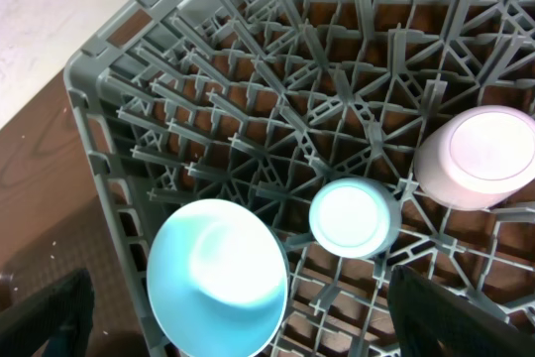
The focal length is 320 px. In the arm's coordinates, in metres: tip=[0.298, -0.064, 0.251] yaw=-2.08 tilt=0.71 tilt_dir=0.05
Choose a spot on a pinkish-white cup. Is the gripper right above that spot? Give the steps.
Pinkish-white cup: at (481, 157)
Where the gripper would land: (332, 255)
Gap right in the picture ≈ 0.095 m
Gap up in the picture ≈ 0.064 m
Picture right, in the arm's axes = (cos(yaw), sin(yaw)) = (cos(-2.08), sin(-2.08)) = (-0.487, -0.873)
Picture up, in the arm's axes = (-sin(yaw), cos(yaw)) = (0.873, -0.487)
Move = gap right × picture right + gap up × picture up = 0.095 × (-0.487, -0.873) + 0.064 × (0.873, -0.487) = (0.010, -0.114) m
New position = tip + move = (0.298, -0.064) + (0.010, -0.114) = (0.308, -0.178) m
Length of the move = √(0.010² + (-0.114)²) = 0.114 m
Lined up (within 0.02 m)? 0.114 ≥ 0.02, so no
